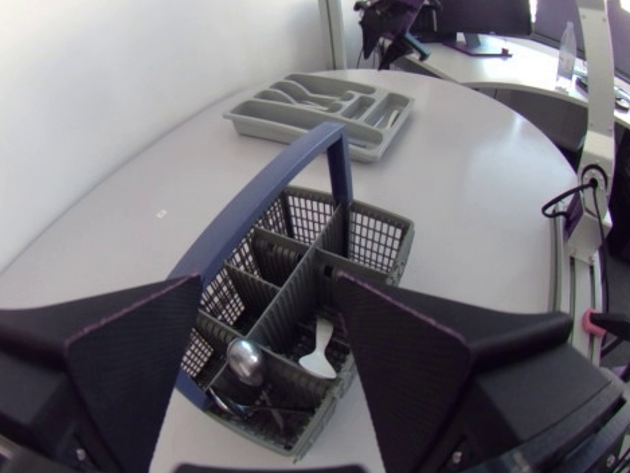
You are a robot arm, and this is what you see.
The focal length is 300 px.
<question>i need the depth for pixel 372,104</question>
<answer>Looks like 0.641 metres.</answer>
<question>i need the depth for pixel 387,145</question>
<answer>Looks like 0.527 metres.</answer>
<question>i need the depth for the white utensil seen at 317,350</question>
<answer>Looks like 0.224 metres.</answer>
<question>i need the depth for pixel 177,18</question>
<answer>Looks like 0.589 metres.</answer>
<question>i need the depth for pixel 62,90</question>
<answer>Looks like 0.422 metres.</answer>
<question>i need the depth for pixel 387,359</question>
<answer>Looks like 0.070 metres.</answer>
